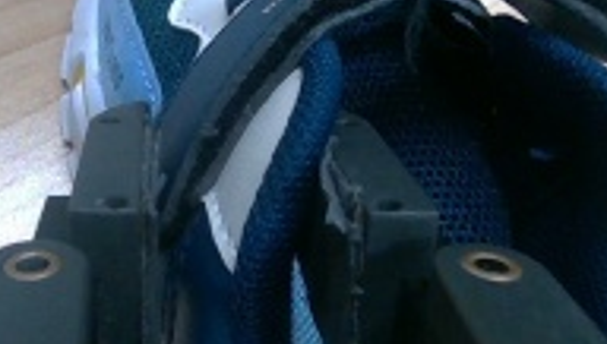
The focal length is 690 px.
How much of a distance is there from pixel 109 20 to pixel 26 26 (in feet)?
0.16

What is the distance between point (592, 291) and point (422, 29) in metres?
0.05

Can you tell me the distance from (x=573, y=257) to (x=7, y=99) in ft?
0.44

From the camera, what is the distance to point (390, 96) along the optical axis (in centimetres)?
12.2

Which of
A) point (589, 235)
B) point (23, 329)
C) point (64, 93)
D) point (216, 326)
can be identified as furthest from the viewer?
point (64, 93)

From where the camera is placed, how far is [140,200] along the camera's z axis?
80mm

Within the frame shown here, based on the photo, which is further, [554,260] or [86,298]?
[554,260]

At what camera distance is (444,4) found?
0.11 metres

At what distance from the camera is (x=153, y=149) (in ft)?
0.32

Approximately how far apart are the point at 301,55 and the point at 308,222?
23 mm

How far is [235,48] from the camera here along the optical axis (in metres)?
0.09

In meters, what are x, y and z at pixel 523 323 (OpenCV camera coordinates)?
(0.020, 0.014, 0.070)

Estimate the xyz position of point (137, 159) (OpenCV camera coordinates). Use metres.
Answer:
(-0.022, -0.002, 0.089)

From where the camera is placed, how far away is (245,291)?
3.39 inches

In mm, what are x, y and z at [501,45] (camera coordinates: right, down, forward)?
(29, -19, 112)

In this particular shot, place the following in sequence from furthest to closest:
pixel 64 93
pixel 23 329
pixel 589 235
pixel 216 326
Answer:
1. pixel 64 93
2. pixel 589 235
3. pixel 216 326
4. pixel 23 329

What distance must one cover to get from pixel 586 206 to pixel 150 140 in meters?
0.06

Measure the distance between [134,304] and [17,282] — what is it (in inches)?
0.59

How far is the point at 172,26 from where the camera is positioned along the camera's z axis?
134 millimetres

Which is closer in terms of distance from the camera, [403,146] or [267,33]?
[267,33]

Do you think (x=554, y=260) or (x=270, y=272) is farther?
(x=554, y=260)

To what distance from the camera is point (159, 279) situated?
0.282ft

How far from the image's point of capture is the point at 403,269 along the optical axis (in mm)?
81
